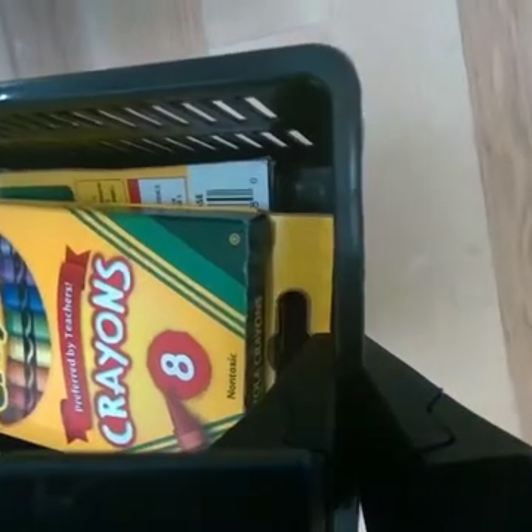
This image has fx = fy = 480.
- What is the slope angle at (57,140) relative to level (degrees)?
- 78°
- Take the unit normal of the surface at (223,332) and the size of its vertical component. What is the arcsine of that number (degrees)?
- 77°
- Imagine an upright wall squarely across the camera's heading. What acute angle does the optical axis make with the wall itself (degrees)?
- 12°
